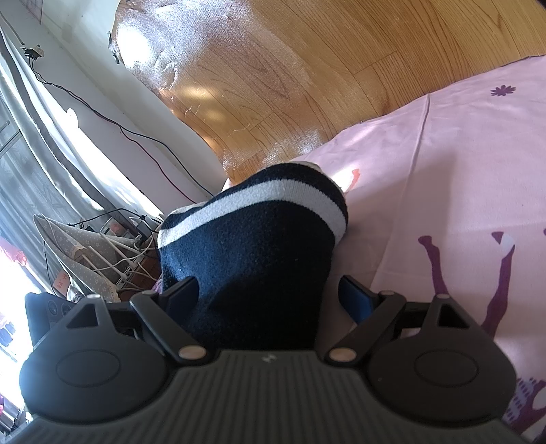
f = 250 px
<question>nearer the camera? point column 133, row 416 or point column 315, row 71
Tell me briefly.</question>
<answer>Closer: point column 133, row 416</answer>
<question>Which is nearer to the camera, would you say: point column 255, row 147 or point column 197, row 187? Tell me briefly.</question>
<answer>Point column 255, row 147, by the look of it.</answer>
<question>Determine whether point column 189, row 173 is positioned farther from the camera than point column 256, row 57. Reply YES or NO.</question>
<answer>YES</answer>
<question>How far would I have to move to get from point column 133, row 416 to point column 189, row 173 in a straight line, in millimeters? Tell me briefly.</question>
<answer>Looks like 797 millimetres.</answer>
<question>what is distance between point column 315, row 71 and point column 197, row 187
I need it in millimeters. Tell me briefly.</question>
<answer>The distance is about 558 millimetres.</answer>
<question>Work out how far point column 162, row 164 is from the camera's viewpoint. I need it in millimeters. Tell me briefly.</question>
<answer>Estimated at 758 millimetres.</answer>
<question>what is distance between point column 256, row 57 and point column 162, row 164
I need it in millimeters. Tell me briefly.</question>
<answer>Around 501 millimetres.</answer>
